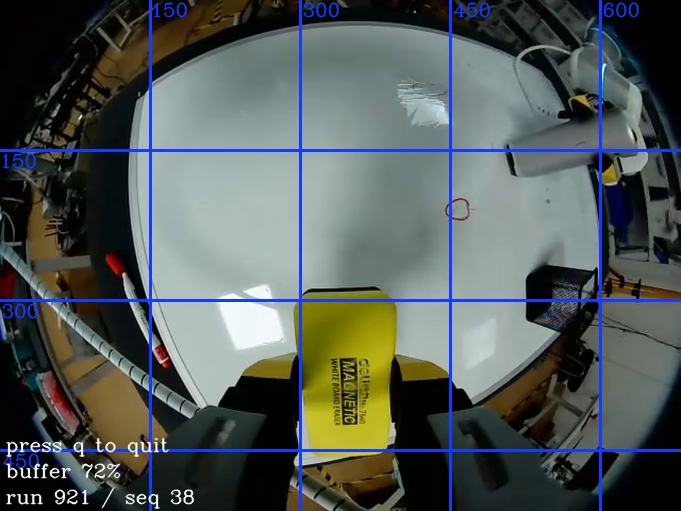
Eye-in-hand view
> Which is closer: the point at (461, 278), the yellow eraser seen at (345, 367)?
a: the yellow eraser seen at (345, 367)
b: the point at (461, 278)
a: the yellow eraser seen at (345, 367)
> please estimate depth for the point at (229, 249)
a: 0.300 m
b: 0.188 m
b: 0.188 m
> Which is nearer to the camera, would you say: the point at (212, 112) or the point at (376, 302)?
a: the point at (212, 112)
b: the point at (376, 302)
b: the point at (376, 302)
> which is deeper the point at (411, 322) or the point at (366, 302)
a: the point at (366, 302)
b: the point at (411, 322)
b: the point at (411, 322)
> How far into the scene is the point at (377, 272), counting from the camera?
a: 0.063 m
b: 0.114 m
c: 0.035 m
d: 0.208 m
d: 0.208 m
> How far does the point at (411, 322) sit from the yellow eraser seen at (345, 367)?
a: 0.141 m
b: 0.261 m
a: 0.141 m
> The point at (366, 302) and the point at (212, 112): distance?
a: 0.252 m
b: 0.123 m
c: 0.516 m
a: 0.252 m
